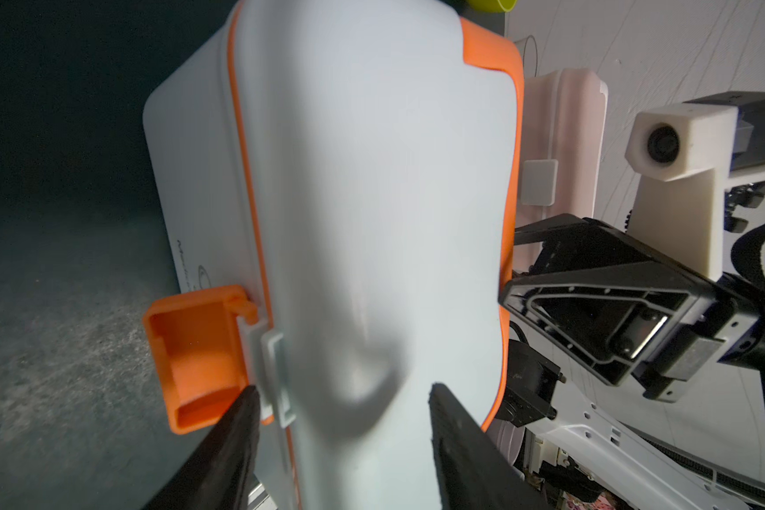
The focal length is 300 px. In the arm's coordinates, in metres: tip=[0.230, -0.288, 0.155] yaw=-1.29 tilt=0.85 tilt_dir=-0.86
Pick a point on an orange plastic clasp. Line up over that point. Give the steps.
Orange plastic clasp: pixel (195, 362)
Spot straight below the gripper: (343, 406)
Error right in the picture ≈ -0.028 m
Error up in the picture ≈ 0.007 m
Picture right, in the arm's axes = (cos(yaw), sin(yaw)) = (cos(-1.29), sin(-1.29)) = (0.277, -0.961)
Picture up, in the arm's axes = (-sin(yaw), cos(yaw)) = (0.961, 0.277)
Move = error right × picture right + error up × picture up = -0.028 × (0.277, -0.961) + 0.007 × (0.961, 0.277) = (-0.001, 0.029) m
Target = tip + move = (0.230, -0.288) + (-0.001, 0.029) = (0.229, -0.259) m
Length of the move = √((-0.001)² + 0.029²) = 0.029 m
Already lined up (within 0.02 m)? 0.029 ≥ 0.02, so no
